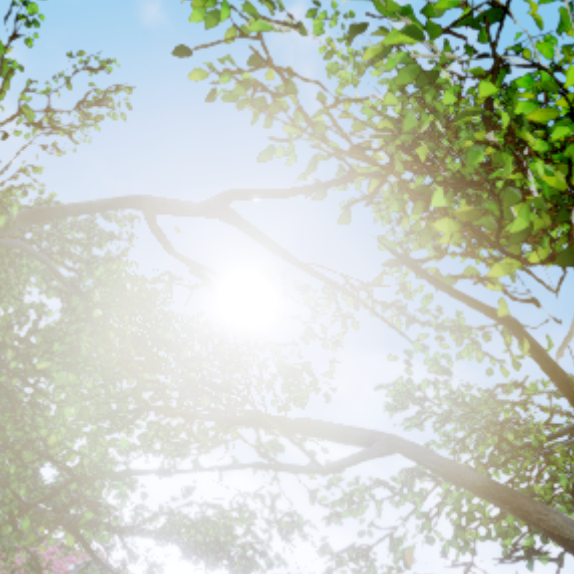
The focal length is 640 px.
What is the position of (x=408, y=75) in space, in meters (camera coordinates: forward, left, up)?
(3.17, -0.54, 0.96)

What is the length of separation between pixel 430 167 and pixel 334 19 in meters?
4.42

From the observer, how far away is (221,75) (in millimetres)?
4443

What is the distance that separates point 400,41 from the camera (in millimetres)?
2998

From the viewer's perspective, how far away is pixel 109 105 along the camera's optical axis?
12471 mm

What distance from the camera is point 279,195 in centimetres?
778

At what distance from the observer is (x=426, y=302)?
321 inches

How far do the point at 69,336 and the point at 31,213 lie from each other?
14.1 feet

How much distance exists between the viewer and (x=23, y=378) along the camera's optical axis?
7855 millimetres

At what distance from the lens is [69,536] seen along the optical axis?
543 cm

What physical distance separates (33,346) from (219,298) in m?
2.50

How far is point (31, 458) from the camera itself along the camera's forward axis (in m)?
5.23

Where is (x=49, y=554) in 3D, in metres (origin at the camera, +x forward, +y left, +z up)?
(31.99, 12.81, -14.41)

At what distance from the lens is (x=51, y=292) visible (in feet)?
17.5

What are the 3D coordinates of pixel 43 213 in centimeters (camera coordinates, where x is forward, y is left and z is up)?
(832, 325, 92)
